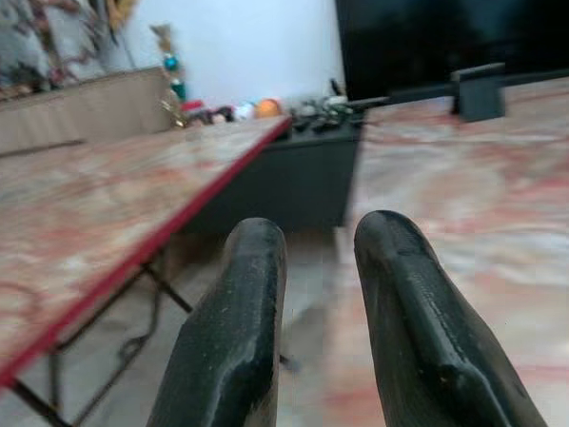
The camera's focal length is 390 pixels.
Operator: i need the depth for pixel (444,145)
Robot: 50.9 cm, roughly.
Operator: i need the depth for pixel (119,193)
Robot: 60.6 cm, roughly.
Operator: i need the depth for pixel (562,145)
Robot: 42.4 cm, roughly.
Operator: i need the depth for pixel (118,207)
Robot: 54.0 cm, roughly.
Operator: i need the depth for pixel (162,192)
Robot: 56.9 cm, roughly.
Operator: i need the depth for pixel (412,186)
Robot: 40.6 cm, roughly.
